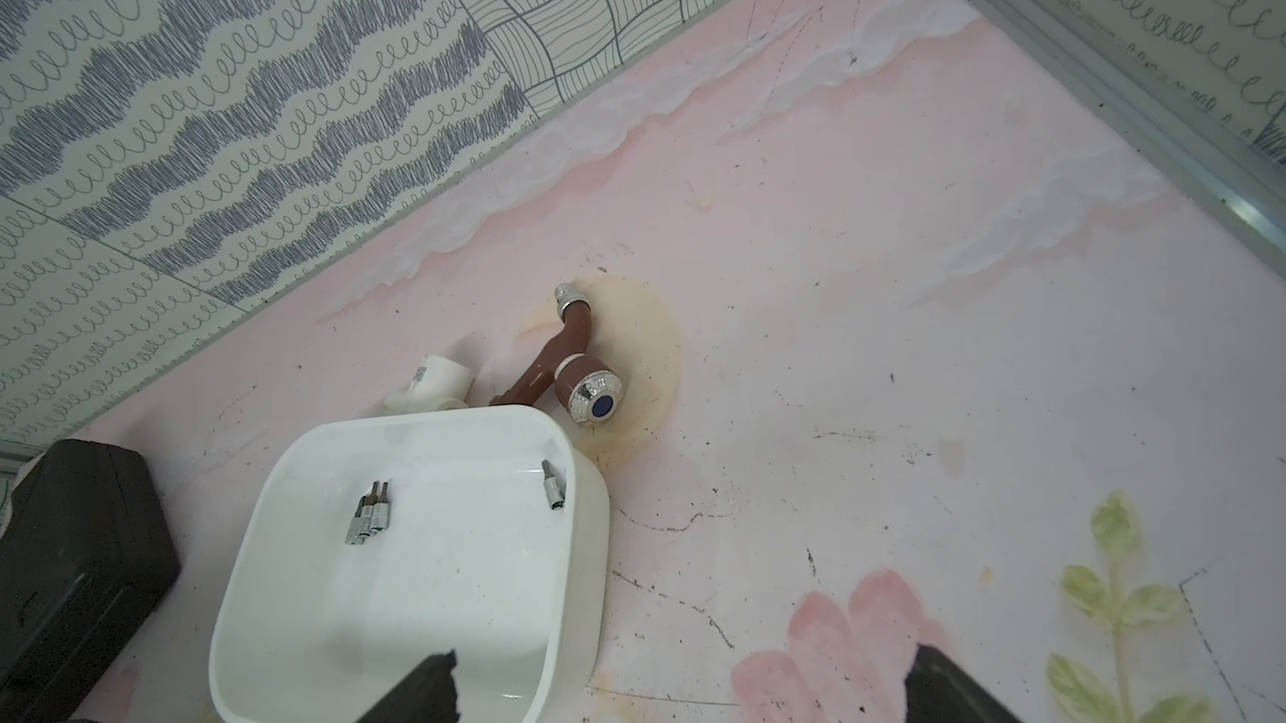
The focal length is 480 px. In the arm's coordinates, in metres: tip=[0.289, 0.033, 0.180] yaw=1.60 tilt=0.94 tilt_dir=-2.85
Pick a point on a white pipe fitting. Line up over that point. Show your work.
White pipe fitting: pixel (435, 386)
Where the gripper would land: (794, 655)
Error right in the image: about -0.231 m
Error up in the image: about 0.159 m
Image right, in the arm's axes = (cos(yaw), sin(yaw)) = (cos(1.60), sin(1.60)) = (-0.029, 1.000)
Image up, in the arm's axes = (-sin(yaw), cos(yaw)) = (-1.000, -0.029)
Move = error right * image right + error up * image up = -0.231 * (-0.029, 1.000) + 0.159 * (-1.000, -0.029) = (-0.152, -0.236) m
New position = tip + move = (0.289, 0.033) + (-0.152, -0.236) = (0.137, -0.203) m
Distance to move = sqrt((-0.152)^2 + (-0.236)^2) = 0.281 m
Lined up before the move (within 0.02 m)? 0.281 >= 0.02, so no
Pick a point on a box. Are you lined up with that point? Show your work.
Box: pixel (584, 578)
Where the gripper would land: (794, 655)
Error right in the image: about -0.097 m
Error up in the image: about 0.033 m
Image right, in the arm's axes = (cos(yaw), sin(yaw)) = (cos(1.60), sin(1.60)) = (-0.029, 1.000)
Image up, in the arm's axes = (-sin(yaw), cos(yaw)) = (-1.000, -0.029)
Move = error right * image right + error up * image up = -0.097 * (-0.029, 1.000) + 0.033 * (-1.000, -0.029) = (-0.030, -0.098) m
New position = tip + move = (0.289, 0.033) + (-0.030, -0.098) = (0.259, -0.065) m
Distance to move = sqrt((-0.030)^2 + (-0.098)^2) = 0.102 m
Lined up (within 0.02 m)? 0.102 >= 0.02, so no
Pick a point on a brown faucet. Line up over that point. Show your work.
Brown faucet: pixel (577, 358)
Where the gripper would land: (794, 655)
Error right in the image: about -0.115 m
Error up in the image: about 0.158 m
Image right, in the arm's axes = (cos(yaw), sin(yaw)) = (cos(1.60), sin(1.60)) = (-0.029, 1.000)
Image up, in the arm's axes = (-sin(yaw), cos(yaw)) = (-1.000, -0.029)
Move = error right * image right + error up * image up = -0.115 * (-0.029, 1.000) + 0.158 * (-1.000, -0.029) = (-0.155, -0.120) m
New position = tip + move = (0.289, 0.033) + (-0.155, -0.120) = (0.134, -0.087) m
Distance to move = sqrt((-0.155)^2 + (-0.120)^2) = 0.196 m
Lined up before the move (within 0.02 m)? 0.196 >= 0.02, so no
